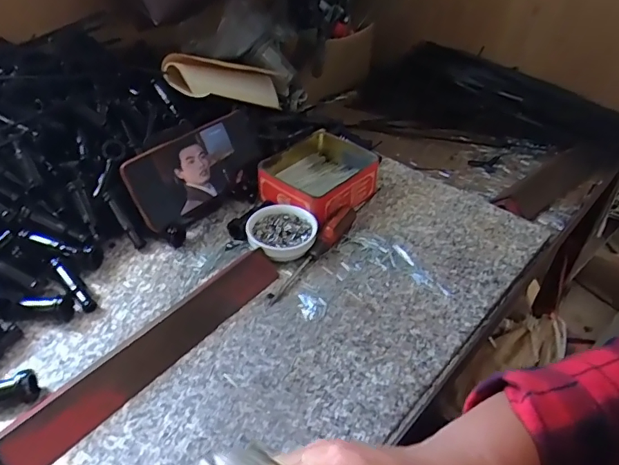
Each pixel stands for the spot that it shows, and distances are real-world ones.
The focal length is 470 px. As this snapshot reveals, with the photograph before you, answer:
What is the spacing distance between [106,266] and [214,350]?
16.4 cm

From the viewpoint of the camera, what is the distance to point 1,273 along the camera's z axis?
42.7cm

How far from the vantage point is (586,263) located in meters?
1.578

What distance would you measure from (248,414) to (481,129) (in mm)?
589

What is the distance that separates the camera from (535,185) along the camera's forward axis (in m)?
0.638

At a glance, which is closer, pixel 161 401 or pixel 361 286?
pixel 161 401

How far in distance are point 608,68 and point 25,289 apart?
43.21 inches

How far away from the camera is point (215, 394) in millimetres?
374

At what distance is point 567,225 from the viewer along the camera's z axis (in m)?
0.596

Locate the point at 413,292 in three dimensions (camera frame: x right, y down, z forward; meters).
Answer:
(0.103, 0.059, 0.467)

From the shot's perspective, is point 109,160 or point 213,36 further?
point 213,36

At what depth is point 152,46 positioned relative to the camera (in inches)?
26.86

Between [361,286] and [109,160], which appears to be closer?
[361,286]

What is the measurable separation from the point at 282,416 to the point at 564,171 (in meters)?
0.549

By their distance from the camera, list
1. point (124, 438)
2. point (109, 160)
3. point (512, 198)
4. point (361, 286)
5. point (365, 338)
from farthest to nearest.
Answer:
point (512, 198) > point (109, 160) > point (361, 286) > point (365, 338) > point (124, 438)

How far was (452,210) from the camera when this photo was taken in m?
0.574

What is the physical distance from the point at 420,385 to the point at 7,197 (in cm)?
43.6

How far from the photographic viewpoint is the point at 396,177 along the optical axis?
626 millimetres

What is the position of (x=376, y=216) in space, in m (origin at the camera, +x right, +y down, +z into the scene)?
(0.081, -0.019, 0.565)

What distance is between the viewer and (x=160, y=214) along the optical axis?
0.506 meters

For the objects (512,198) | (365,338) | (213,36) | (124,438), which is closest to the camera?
(124,438)

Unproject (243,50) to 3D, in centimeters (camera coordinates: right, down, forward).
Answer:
(-10.9, -30.0, 77.0)

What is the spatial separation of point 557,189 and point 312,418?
1.618 feet
